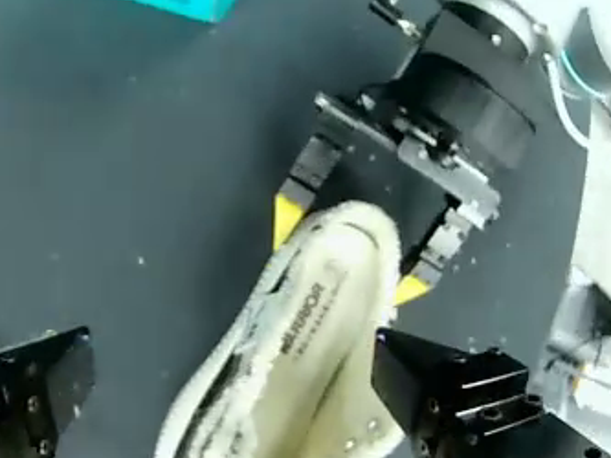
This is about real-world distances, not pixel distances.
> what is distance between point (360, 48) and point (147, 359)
303 mm
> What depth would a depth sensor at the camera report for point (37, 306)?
224 mm
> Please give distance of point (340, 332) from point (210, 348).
91 mm
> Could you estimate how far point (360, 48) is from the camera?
312 mm
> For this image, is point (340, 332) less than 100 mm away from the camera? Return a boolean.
false
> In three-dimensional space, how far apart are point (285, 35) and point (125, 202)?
187 mm
